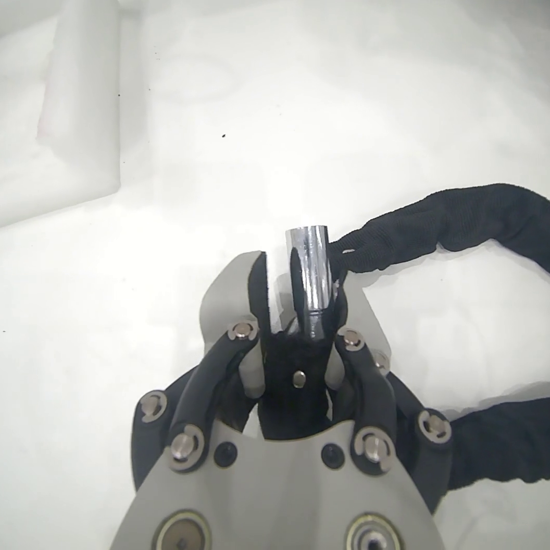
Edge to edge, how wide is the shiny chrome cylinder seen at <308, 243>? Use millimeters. 18 millimeters.
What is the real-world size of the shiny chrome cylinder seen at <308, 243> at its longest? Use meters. 0.048 meters.
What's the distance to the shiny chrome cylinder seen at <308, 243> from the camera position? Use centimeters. 10.8 centimeters.
